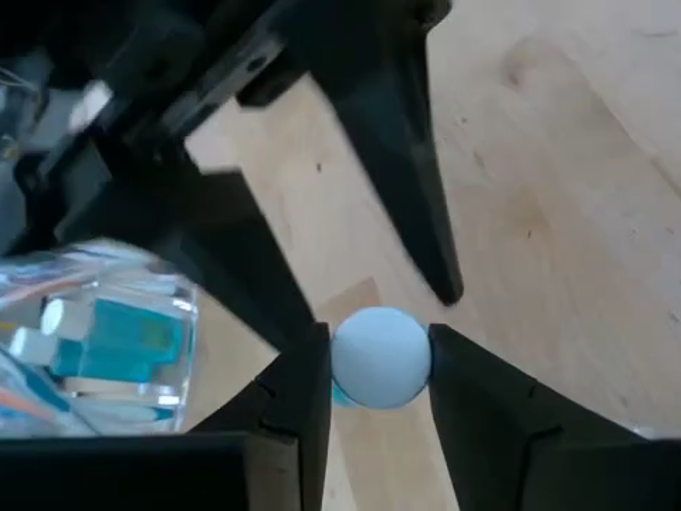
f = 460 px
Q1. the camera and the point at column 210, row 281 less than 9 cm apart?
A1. No.

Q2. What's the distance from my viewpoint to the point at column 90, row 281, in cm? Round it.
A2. Somewhere near 30 cm.

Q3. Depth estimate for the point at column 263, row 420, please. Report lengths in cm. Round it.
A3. Depth: 6 cm.

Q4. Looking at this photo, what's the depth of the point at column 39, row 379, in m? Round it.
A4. About 0.27 m.

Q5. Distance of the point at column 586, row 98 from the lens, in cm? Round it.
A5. Approximately 22 cm.

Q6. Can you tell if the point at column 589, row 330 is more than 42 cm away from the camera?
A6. No.

